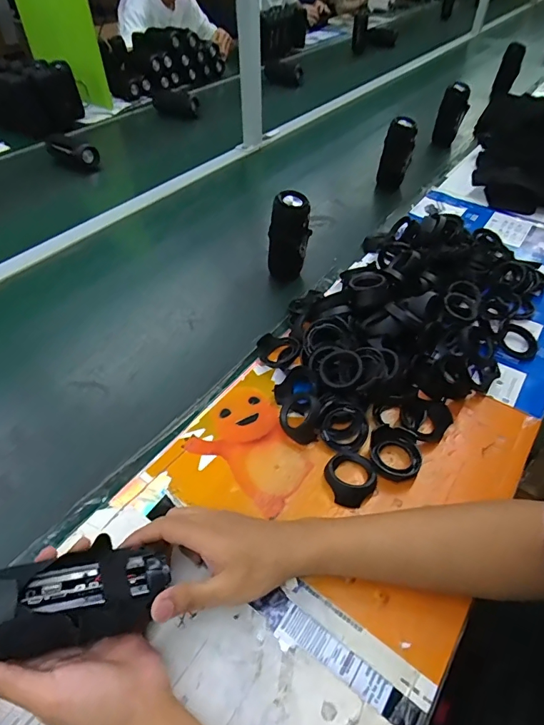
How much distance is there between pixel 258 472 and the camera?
20.38 inches

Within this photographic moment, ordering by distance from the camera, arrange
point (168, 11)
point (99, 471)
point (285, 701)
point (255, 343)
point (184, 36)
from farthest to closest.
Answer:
point (168, 11) > point (184, 36) > point (255, 343) > point (99, 471) > point (285, 701)

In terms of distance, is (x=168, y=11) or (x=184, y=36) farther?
(x=168, y=11)

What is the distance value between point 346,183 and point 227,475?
96.1cm

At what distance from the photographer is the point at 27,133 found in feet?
4.668

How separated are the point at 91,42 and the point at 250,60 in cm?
61.2

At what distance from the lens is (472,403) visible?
0.592 meters

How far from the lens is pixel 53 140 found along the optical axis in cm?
119.6

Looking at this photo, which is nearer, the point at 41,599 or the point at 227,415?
the point at 41,599

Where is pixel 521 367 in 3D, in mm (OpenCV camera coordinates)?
(373, 7, 638)

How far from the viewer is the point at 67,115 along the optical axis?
4.627 ft

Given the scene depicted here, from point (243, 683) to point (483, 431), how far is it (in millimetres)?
407

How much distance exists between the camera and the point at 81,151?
1136mm

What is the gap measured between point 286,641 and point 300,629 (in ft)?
0.057

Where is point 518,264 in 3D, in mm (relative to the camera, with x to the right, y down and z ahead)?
(443, -176, 764)

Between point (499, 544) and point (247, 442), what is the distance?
0.295m

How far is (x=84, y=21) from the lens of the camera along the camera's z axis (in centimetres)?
131.5

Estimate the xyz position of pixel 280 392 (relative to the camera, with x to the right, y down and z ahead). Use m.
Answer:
(0.012, 0.041, 0.590)

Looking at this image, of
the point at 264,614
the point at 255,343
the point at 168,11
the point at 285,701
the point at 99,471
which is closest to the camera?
the point at 285,701

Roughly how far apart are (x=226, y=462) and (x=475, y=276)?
528mm

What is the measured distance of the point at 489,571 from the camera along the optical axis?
393 mm

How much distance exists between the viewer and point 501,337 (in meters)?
0.657
